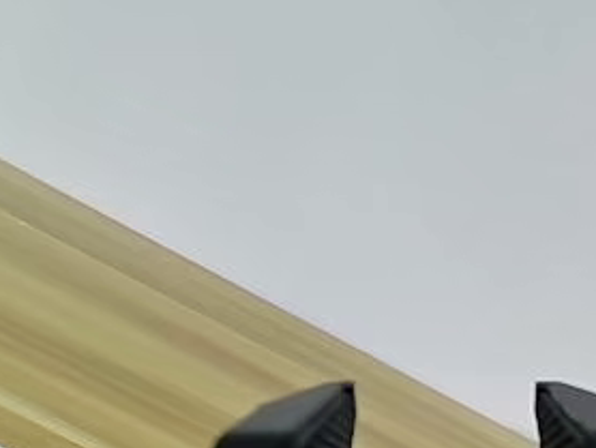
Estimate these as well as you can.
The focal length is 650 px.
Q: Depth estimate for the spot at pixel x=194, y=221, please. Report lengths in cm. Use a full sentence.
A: Seen from the camera, the spot at pixel x=194, y=221 lies at a depth of 73.2 cm.
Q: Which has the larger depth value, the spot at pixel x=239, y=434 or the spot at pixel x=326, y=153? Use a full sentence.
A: Comparing the spot at pixel x=326, y=153 and the spot at pixel x=239, y=434, the more distant object is the spot at pixel x=326, y=153.
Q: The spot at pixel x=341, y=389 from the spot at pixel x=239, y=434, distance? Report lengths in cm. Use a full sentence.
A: The spot at pixel x=341, y=389 and the spot at pixel x=239, y=434 are 2.1 cm apart.
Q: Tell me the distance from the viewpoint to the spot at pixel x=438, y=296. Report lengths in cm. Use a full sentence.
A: The picture puts the spot at pixel x=438, y=296 at a depth of 70.2 cm.
